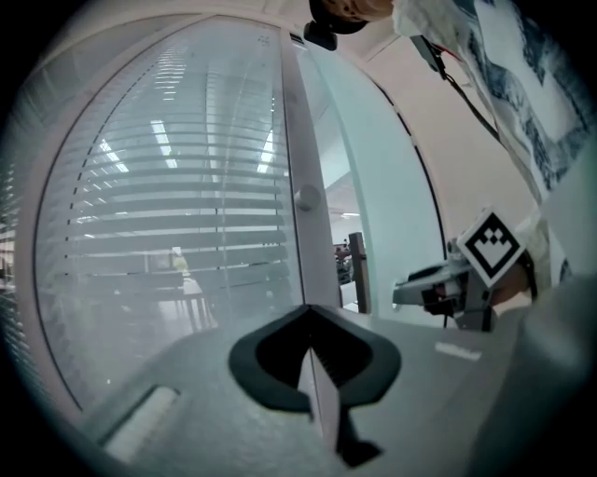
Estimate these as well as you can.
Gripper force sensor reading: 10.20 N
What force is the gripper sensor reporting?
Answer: The gripper force sensor reports 10.20 N.
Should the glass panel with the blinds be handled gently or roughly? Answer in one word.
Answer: Gently
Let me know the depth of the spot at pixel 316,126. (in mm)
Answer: 2126
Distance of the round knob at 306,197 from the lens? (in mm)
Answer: 152
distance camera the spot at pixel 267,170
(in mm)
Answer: 153
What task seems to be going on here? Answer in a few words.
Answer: Opening or closing a door
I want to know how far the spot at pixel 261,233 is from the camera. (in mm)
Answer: 142
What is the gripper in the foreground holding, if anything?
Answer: It doesn't appear to be holding any object.
